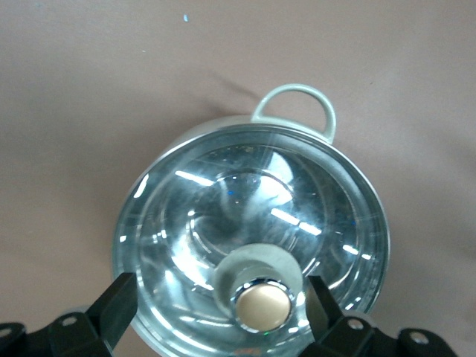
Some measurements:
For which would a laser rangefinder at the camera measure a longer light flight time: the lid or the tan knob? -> The lid.
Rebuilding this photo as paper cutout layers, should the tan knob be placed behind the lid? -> No.
